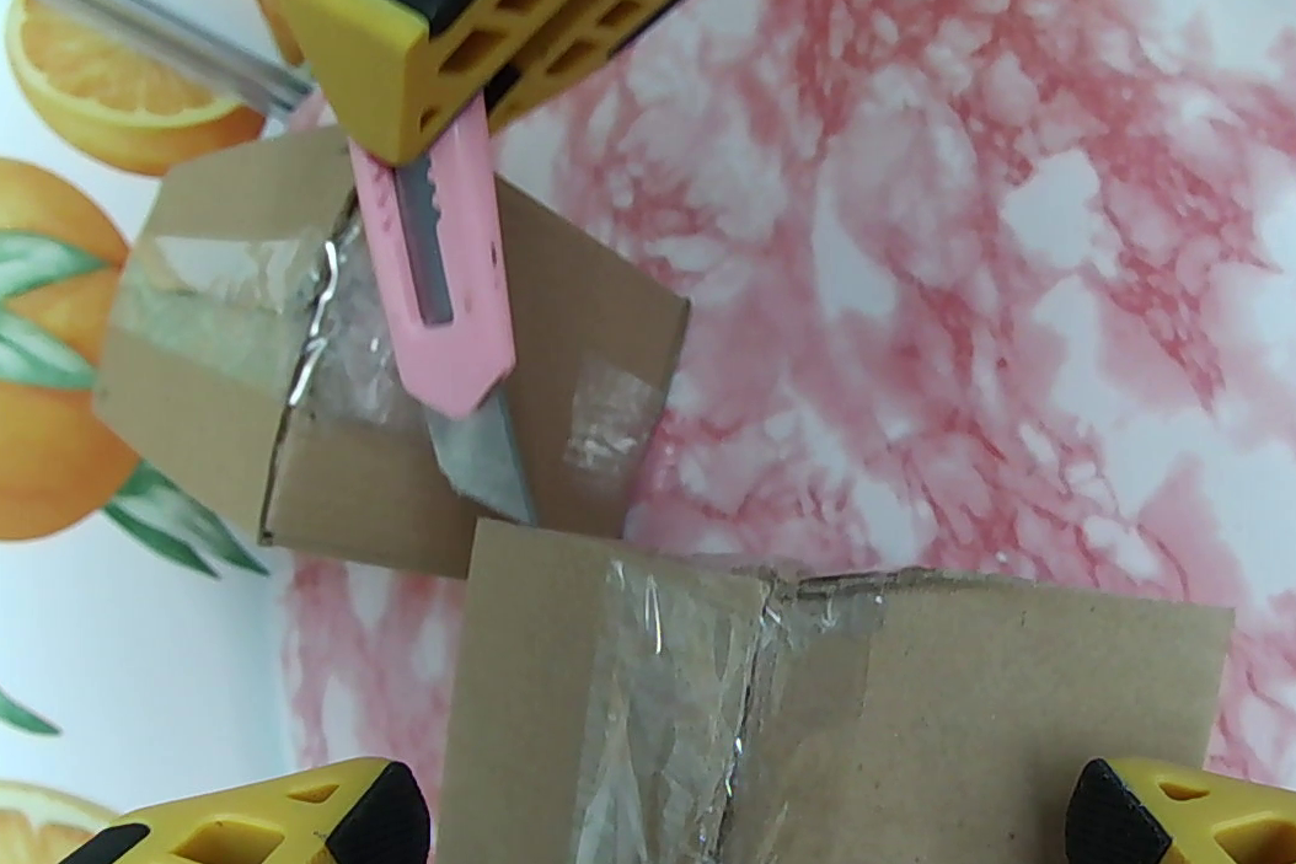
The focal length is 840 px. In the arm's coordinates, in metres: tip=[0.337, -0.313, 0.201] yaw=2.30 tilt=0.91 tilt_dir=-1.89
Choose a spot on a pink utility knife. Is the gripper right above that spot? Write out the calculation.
Pink utility knife: pixel (433, 220)
Spot straight below the gripper: (791, 761)
Offset right in the picture ~ -0.046 m
Offset up in the picture ~ 0.084 m
Picture right, in the arm's axes = (cos(yaw), sin(yaw)) = (cos(2.30), sin(2.30)) = (-0.666, 0.746)
Picture up, in the arm's axes = (-sin(yaw), cos(yaw)) = (-0.746, -0.666)
Move = offset right * picture right + offset up * picture up = -0.046 * (-0.666, 0.746) + 0.084 * (-0.746, -0.666) = (-0.032, -0.090) m
Goal = tip + move = (0.337, -0.313) + (-0.032, -0.090) = (0.305, -0.403) m
Length of the move = sqrt((-0.032)**2 + (-0.090)**2) = 0.096 m
Lined up (within 0.02 m)? 0.096 >= 0.02, so no
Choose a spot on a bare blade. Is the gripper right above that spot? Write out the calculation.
Bare blade: pixel (476, 447)
Spot straight below the gripper: (791, 761)
Offset right in the picture ~ -0.056 m
Offset up in the picture ~ 0.051 m
Picture right, in the arm's axes = (cos(yaw), sin(yaw)) = (cos(2.30), sin(2.30)) = (-0.666, 0.746)
Picture up, in the arm's axes = (-sin(yaw), cos(yaw)) = (-0.746, -0.666)
Move = offset right * picture right + offset up * picture up = -0.056 * (-0.666, 0.746) + 0.051 * (-0.746, -0.666) = (-0.001, -0.076) m
Goal = tip + move = (0.337, -0.313) + (-0.001, -0.076) = (0.336, -0.389) m
Length of the move = sqrt((-0.001)**2 + (-0.076)**2) = 0.076 m
Lined up (within 0.02 m)? 0.076 >= 0.02, so no
